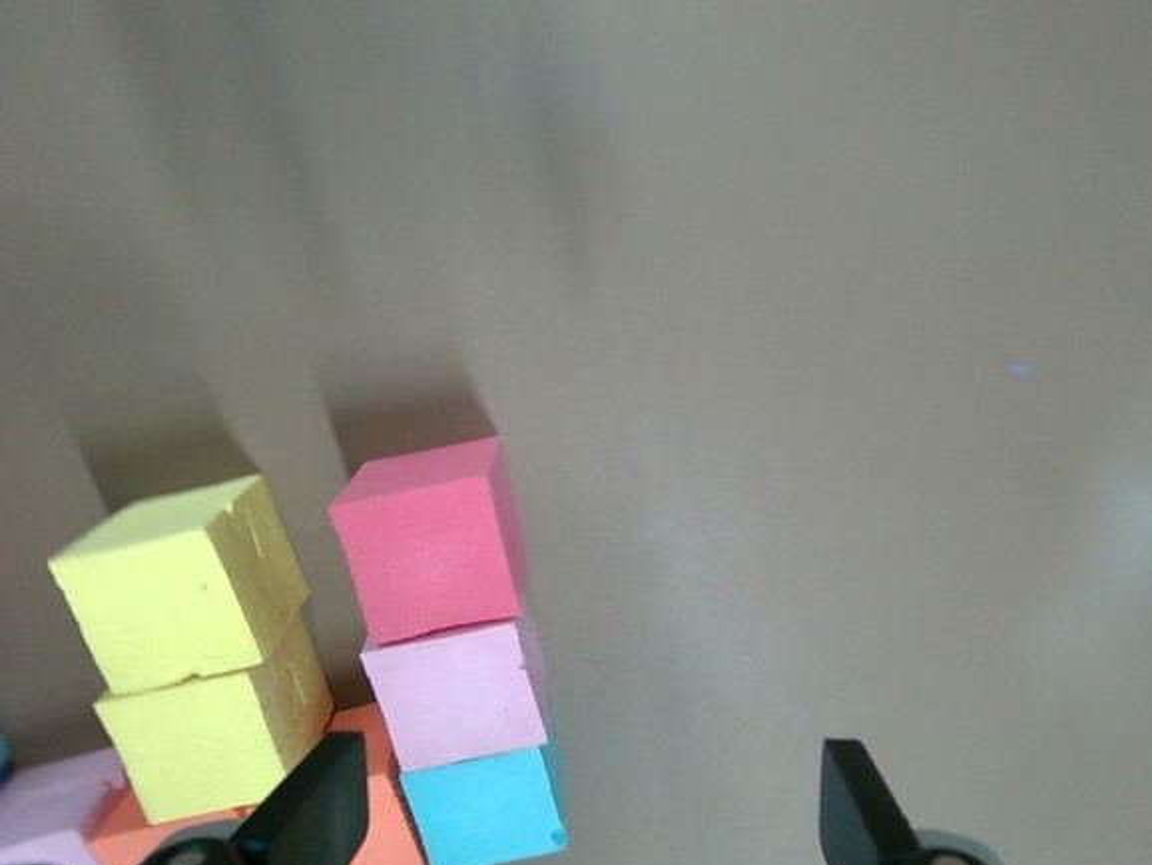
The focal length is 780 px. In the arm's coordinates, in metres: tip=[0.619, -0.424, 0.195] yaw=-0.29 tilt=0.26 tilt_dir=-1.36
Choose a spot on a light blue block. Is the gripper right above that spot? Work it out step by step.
Light blue block: pixel (483, 808)
Spot straight below the gripper: (564, 489)
Error right in the picture ~ -0.043 m
Error up in the picture ~ -0.121 m
Picture right, in the arm's axes = (cos(yaw), sin(yaw)) = (cos(-0.29), sin(-0.29)) = (0.958, -0.286)
Picture up, in the arm's axes = (-sin(yaw), cos(yaw)) = (0.286, 0.958)
Move = error right * picture right + error up * picture up = -0.043 * (0.958, -0.286) + (-0.121) * (0.286, 0.958) = (-0.076, -0.104) m
Goal = tip + move = (0.619, -0.424) + (-0.076, -0.104) = (0.543, -0.528) m
Length of the move = sqrt((-0.076)**2 + (-0.104)**2) = 0.129 m
Lined up (within 0.02 m)? 0.129 >= 0.02, so no
